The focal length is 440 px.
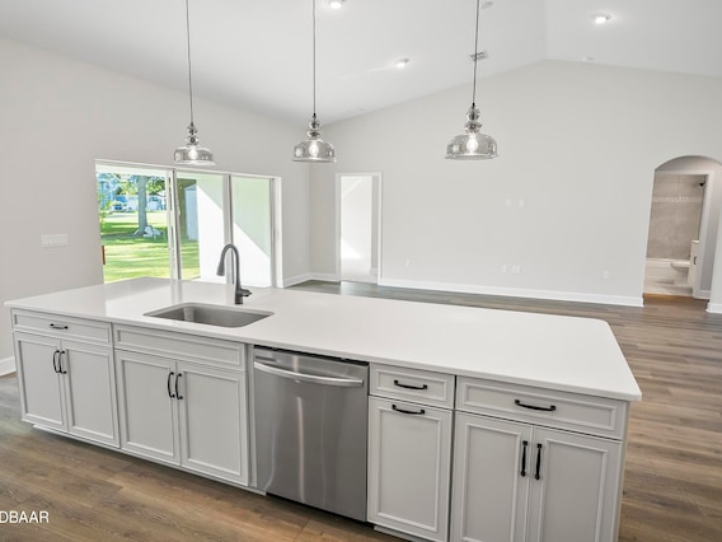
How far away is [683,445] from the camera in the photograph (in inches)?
112

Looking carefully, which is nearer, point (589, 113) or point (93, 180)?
point (93, 180)

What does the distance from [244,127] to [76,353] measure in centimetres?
472

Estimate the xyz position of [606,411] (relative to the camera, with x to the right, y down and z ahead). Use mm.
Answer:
(866, 495, 1575)

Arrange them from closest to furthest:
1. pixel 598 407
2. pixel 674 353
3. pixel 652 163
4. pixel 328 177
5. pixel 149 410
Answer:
1. pixel 598 407
2. pixel 149 410
3. pixel 674 353
4. pixel 652 163
5. pixel 328 177

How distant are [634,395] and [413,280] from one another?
6.49m

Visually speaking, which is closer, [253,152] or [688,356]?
[688,356]

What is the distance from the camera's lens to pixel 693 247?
25.9 ft

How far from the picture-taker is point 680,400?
3.49 m

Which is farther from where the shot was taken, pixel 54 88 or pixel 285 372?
pixel 54 88

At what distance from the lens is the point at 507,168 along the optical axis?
7.12 meters

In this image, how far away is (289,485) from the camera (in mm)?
2139

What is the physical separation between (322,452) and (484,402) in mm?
794

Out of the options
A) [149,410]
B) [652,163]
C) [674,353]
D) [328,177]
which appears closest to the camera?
[149,410]

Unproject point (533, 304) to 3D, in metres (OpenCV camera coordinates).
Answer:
(2.57, 0.50, 6.66)

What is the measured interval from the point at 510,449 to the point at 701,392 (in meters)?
2.92

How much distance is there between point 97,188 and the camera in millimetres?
4422

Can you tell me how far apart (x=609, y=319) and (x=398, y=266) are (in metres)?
3.48

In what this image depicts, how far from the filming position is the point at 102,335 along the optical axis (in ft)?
8.02

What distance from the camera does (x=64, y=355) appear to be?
2.58 meters

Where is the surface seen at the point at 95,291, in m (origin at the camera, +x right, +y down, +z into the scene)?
(-1.84, 0.15, 3.05)

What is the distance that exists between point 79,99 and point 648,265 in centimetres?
1113

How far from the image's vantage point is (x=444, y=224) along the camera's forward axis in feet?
25.1
